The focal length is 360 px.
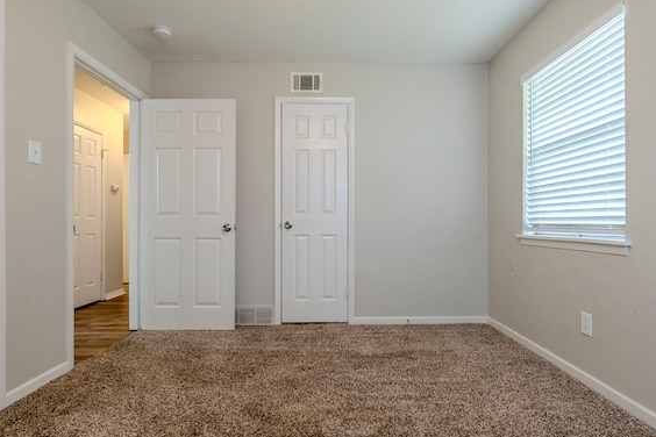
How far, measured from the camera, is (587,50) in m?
2.14

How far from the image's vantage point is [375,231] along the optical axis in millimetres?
3451

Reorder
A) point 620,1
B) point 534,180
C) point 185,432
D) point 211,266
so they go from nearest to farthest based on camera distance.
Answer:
point 185,432 → point 620,1 → point 534,180 → point 211,266

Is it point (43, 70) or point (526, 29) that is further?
point (526, 29)

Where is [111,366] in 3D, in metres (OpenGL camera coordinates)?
(-1.42, -0.97, -2.37)

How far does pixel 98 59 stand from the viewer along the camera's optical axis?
2.67 m

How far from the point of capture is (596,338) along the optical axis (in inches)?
79.4

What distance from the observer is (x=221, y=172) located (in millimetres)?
3248

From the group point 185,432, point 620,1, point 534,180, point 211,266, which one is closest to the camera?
point 185,432

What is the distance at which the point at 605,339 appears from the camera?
1.95 metres

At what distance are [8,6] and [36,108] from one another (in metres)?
0.51

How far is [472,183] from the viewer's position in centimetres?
346

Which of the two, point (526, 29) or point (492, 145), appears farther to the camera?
point (492, 145)

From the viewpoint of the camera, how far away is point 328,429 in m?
1.61

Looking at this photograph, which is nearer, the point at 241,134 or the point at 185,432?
the point at 185,432

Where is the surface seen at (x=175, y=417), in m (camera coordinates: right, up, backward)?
(-0.73, -0.95, -1.72)

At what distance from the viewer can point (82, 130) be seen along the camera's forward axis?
4.16 metres

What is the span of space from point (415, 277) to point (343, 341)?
100cm

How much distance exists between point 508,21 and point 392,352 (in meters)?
2.62

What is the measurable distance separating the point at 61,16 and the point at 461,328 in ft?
12.4

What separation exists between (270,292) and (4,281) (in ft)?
6.40

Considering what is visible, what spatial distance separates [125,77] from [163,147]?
0.60 meters

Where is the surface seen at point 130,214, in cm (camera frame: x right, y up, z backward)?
(-175, 3, -324)
